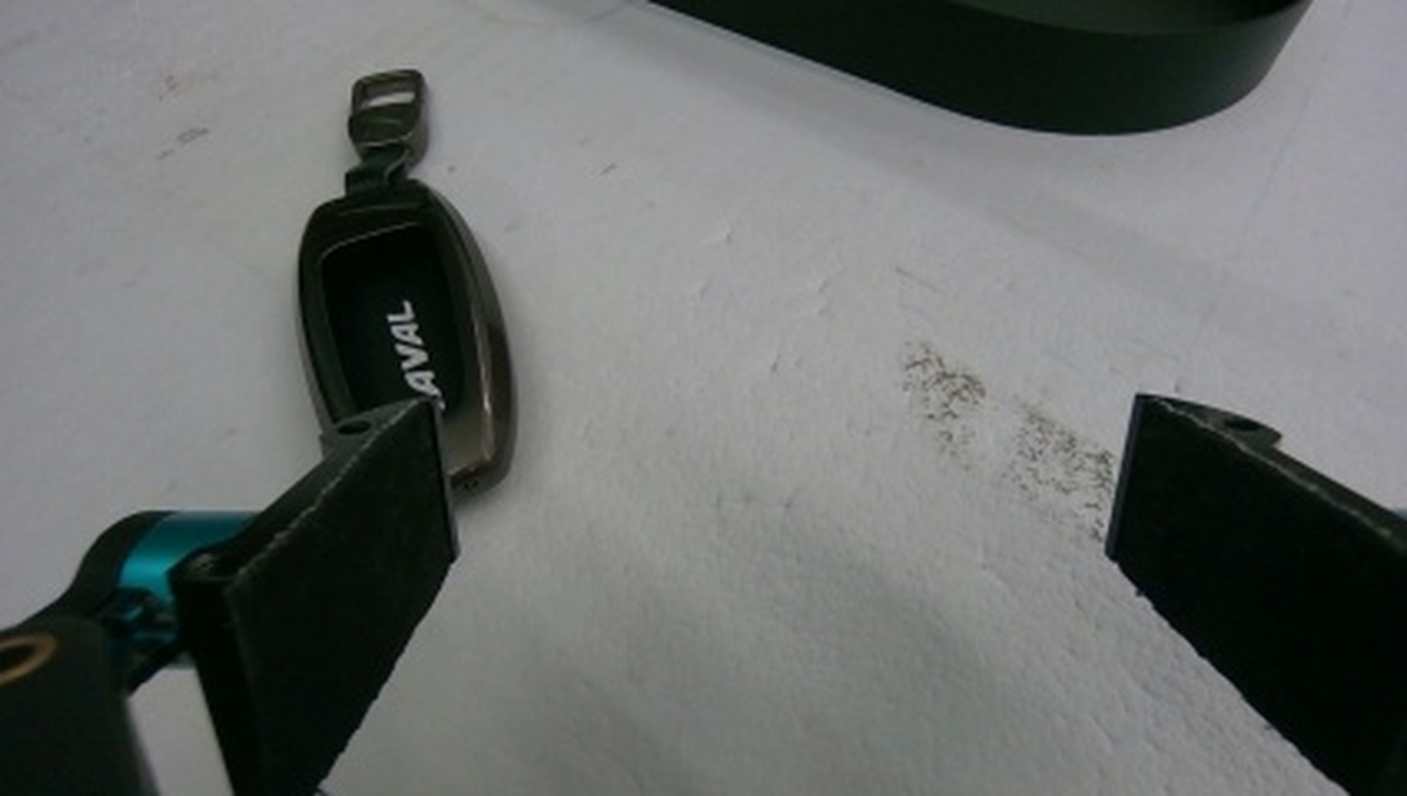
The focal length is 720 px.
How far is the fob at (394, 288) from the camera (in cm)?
14.8
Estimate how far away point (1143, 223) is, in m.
0.18
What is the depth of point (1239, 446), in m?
0.07
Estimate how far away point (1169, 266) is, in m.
0.17
